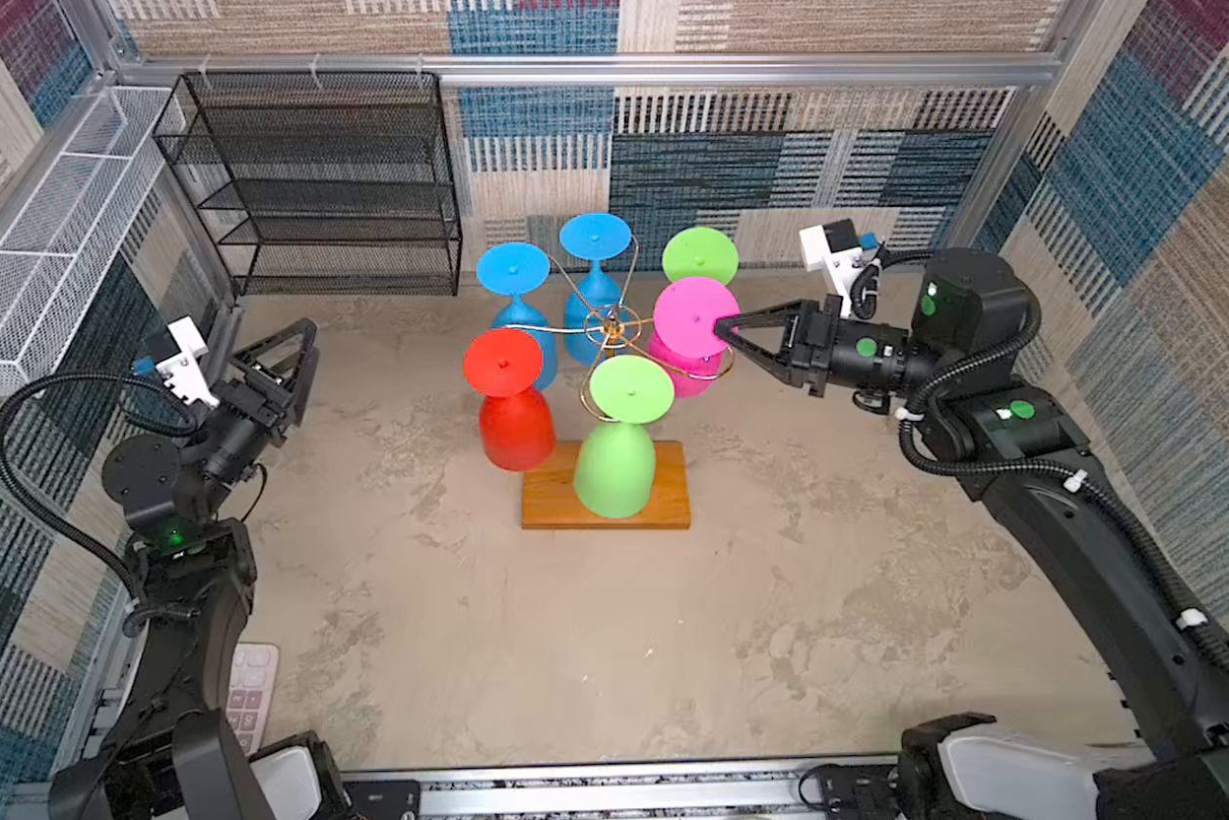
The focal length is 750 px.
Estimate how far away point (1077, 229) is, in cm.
94.6
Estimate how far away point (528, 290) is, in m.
0.751
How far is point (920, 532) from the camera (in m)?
0.946
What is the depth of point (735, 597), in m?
0.895
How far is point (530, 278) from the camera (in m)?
0.759
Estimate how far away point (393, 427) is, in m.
1.051
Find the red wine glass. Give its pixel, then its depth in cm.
(504, 366), 70.2 cm
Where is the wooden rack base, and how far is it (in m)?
(546, 490), 0.969 m
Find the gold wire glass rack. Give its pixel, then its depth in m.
(614, 324), 0.735 m
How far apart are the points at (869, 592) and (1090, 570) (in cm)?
46.0
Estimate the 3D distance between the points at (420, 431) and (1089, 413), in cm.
86.6
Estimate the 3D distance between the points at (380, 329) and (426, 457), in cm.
25.1
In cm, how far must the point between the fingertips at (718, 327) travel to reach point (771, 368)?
6.2
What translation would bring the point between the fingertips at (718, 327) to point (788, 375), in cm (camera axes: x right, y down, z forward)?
4.7, 4.1, -4.8
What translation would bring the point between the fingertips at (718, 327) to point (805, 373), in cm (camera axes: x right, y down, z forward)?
5.5, 3.8, -6.8
